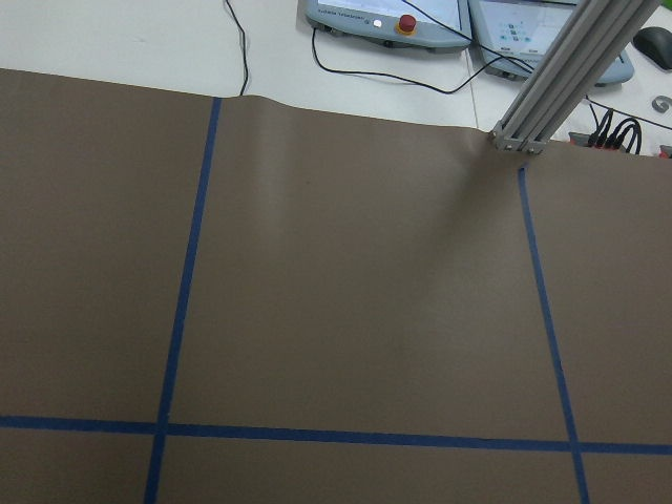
Question: does the camera sit more than 600 millimeters from point (468, 458)
(Y/N)
Answer: N

Question: Need depth of point (225, 192) from the camera. Roughly is fine.
Answer: 554 millimeters

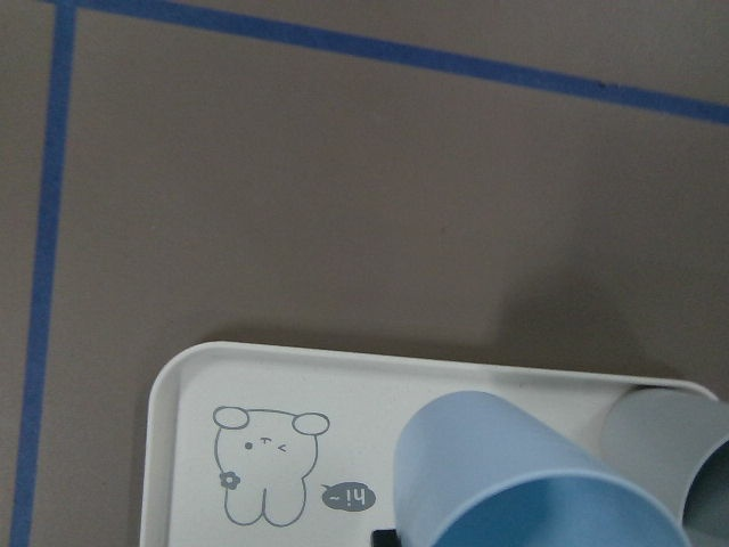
Question: does the camera sit more than 200 millimeters from point (382, 181)
(Y/N)
Answer: Y

Question: Need depth of point (415, 235) from the camera. Roughly is fine.
Answer: 274 millimeters

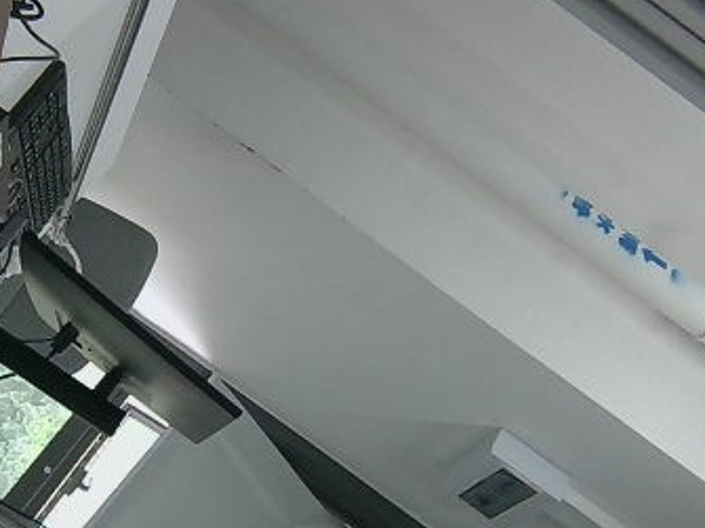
Question: does the camera sit more than 600 millimeters from point (135, 337)
(Y/N)
Answer: Y

Question: Need depth of point (647, 276) from the camera. Roughly is fine.
Answer: 2645 millimeters

